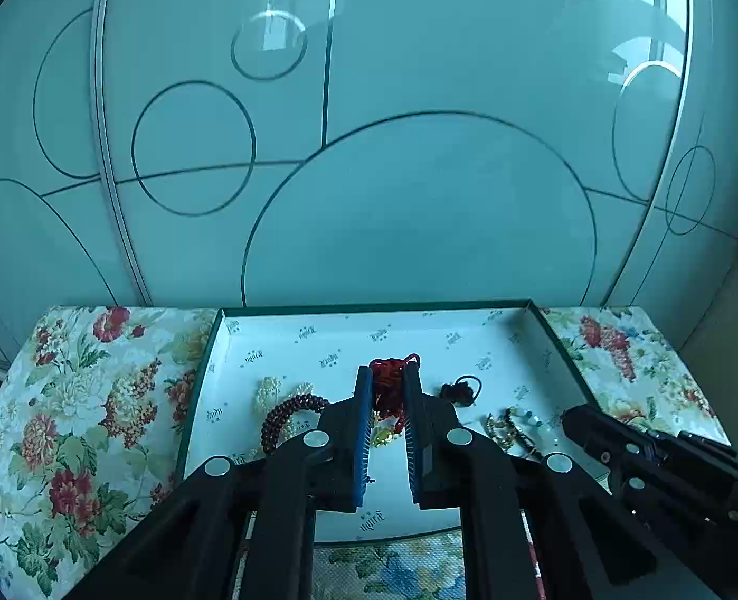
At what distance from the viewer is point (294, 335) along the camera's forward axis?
1.042 ft

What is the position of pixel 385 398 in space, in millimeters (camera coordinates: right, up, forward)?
(6, -38, 120)

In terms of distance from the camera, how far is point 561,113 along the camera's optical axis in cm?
26.2

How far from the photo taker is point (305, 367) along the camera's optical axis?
0.288m

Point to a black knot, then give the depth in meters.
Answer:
(459, 391), 0.262 meters

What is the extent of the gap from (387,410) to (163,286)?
14.83 inches

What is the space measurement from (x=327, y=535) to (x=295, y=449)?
0.163 m

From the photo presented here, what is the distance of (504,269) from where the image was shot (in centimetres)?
38.8

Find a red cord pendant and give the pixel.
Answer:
(388, 391)

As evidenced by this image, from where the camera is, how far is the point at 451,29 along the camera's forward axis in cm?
21.2

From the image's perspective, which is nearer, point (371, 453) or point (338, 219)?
point (371, 453)

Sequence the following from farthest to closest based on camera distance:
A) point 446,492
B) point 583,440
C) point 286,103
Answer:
1. point 286,103
2. point 583,440
3. point 446,492

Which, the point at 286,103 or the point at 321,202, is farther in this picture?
the point at 321,202

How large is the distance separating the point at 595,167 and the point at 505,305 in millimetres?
214

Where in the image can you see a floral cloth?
(77, 416)

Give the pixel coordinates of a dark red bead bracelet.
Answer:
[286,410]

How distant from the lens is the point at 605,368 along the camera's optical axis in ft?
0.979

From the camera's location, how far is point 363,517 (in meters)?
0.187

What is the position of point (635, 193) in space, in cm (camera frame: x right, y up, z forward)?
(37.4, 15.1, 32.3)

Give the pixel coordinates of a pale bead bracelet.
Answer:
(522,428)

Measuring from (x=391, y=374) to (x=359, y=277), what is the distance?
25.8cm

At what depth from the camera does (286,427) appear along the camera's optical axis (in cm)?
22.3
